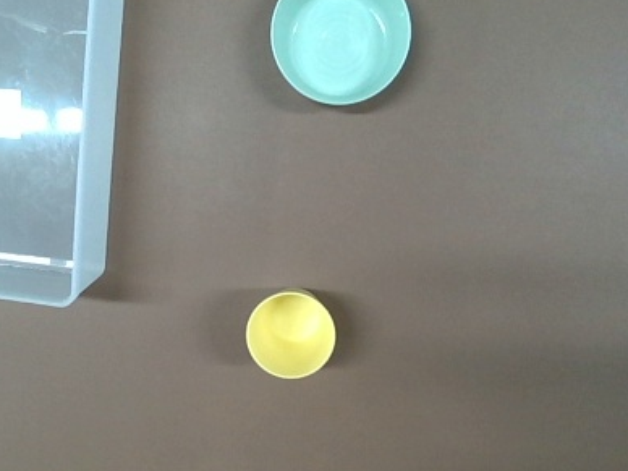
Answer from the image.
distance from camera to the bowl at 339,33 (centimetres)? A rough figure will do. 59 cm
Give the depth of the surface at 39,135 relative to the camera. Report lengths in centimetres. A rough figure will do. 60 cm
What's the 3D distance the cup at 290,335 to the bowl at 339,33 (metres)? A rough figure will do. 0.29 m
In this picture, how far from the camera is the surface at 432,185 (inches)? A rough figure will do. 24 in
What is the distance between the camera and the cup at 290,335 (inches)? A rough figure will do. 24 in
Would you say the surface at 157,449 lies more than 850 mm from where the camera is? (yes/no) no
